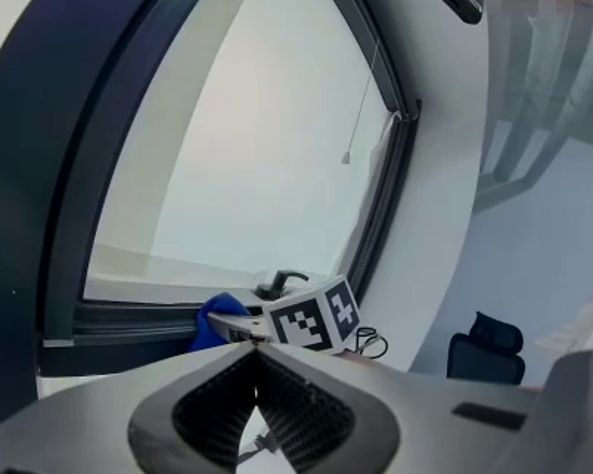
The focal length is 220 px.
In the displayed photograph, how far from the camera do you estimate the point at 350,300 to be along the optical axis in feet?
0.80

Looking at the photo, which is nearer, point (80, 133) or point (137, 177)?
point (80, 133)

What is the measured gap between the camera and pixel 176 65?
0.710 ft

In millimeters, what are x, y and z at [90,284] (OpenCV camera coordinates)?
(-247, 61, 199)

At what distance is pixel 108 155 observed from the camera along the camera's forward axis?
5.48 inches

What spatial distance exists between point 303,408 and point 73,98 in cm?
22.5

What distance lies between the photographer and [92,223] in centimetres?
14.4

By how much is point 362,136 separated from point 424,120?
374 millimetres

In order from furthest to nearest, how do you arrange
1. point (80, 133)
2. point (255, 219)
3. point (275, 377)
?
1. point (255, 219)
2. point (80, 133)
3. point (275, 377)

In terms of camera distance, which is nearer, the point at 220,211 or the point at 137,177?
the point at 137,177

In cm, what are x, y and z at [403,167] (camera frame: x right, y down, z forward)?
(41.4, -25.9, 81.4)

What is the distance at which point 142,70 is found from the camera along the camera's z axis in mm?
136

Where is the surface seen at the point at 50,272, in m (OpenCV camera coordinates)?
(-0.206, 0.033, 0.120)

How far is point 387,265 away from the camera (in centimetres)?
80.8

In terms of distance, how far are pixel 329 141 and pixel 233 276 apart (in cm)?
39.5

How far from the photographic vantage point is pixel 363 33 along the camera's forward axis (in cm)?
46.3

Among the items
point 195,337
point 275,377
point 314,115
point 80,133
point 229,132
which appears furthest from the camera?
point 314,115

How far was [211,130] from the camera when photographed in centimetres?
29.2

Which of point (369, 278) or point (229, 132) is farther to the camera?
point (369, 278)

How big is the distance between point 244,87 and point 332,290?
0.33 metres

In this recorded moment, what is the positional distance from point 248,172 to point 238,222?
0.09m

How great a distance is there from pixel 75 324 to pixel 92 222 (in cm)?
12.2

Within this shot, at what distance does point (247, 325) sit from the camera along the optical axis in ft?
0.84
